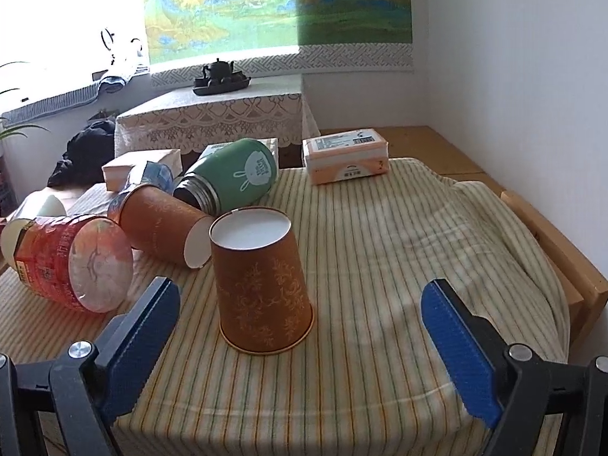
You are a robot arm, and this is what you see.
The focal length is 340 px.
If you start at the green thermos flask and move toward the orange paper cup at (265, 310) in the picture, do you go down or up? Answer in JSON. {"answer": "down"}
With respect to the cloth at (271, 107), where is the orange paper cup in depth from the camera: closer or farther? Answer in JSON. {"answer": "closer"}
If the cloth at (271, 107) were slid to the green thermos flask, which way would it move in the image, down or up? Answer in JSON. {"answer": "down"}
Fingers open to 0.024 m. Is the orange paper cup narrow enough for them? Answer in JSON. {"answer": false}
would the orange paper cup travel farther from the camera or closer to it on its way to the green thermos flask? Answer in JSON. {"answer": "farther"}
